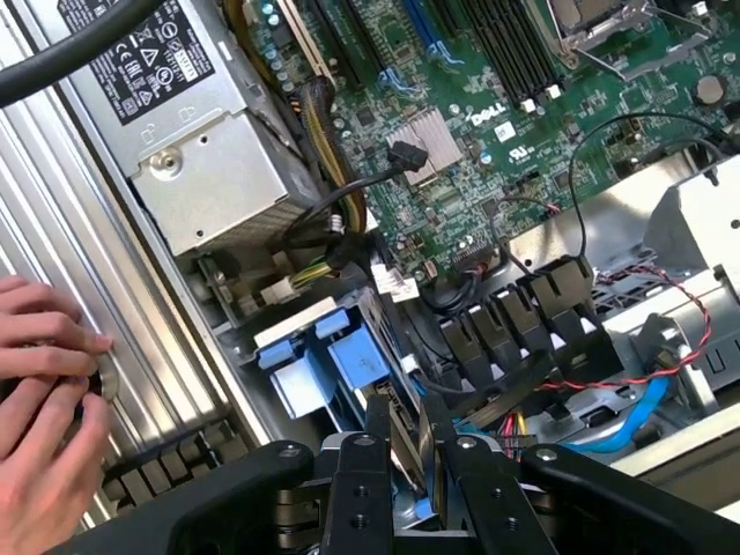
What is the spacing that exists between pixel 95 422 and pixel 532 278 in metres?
0.336

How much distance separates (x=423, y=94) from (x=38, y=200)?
337mm

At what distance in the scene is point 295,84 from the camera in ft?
1.138

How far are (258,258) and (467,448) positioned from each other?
0.221 meters

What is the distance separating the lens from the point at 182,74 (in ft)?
0.673

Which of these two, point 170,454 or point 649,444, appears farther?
point 170,454

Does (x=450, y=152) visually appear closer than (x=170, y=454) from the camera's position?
Yes

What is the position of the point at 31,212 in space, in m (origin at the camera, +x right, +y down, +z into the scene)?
(-0.292, -0.061, 0.388)

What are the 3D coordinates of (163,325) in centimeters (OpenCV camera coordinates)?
(-17.9, 3.7, 39.4)

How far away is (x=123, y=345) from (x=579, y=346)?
1.196ft

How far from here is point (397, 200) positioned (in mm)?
355

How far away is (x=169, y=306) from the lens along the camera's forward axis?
39.1 cm

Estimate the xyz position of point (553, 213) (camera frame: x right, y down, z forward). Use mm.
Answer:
(137, -51, 337)

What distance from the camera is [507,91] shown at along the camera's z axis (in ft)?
1.121

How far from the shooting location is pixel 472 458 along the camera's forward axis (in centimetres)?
10.0

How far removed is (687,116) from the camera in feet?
1.058

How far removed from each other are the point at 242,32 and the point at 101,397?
302 mm

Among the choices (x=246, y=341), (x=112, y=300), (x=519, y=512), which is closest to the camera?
(x=519, y=512)

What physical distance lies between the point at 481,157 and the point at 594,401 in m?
0.188

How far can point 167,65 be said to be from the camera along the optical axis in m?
0.205

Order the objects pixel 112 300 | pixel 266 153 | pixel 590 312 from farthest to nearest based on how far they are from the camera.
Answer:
pixel 112 300, pixel 590 312, pixel 266 153

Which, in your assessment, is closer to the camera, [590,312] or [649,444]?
[649,444]

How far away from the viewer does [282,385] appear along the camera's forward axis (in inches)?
8.98
